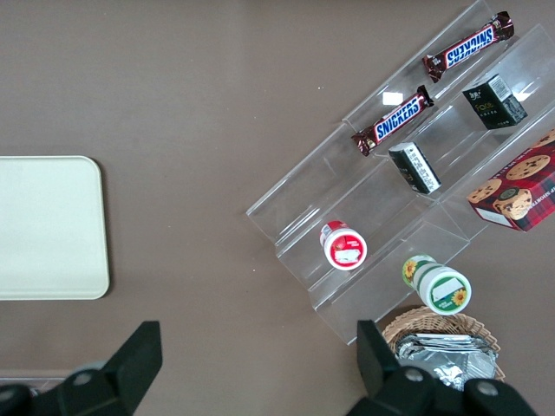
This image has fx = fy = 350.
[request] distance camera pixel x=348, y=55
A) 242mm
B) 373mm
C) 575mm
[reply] C
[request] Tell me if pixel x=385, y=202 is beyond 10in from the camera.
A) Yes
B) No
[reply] A
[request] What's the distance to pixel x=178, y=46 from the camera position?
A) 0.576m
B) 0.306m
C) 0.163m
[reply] A
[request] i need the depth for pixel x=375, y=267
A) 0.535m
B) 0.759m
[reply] A
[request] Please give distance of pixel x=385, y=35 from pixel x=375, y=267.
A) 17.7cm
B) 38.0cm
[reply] B
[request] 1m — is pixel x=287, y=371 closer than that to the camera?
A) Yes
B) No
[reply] A
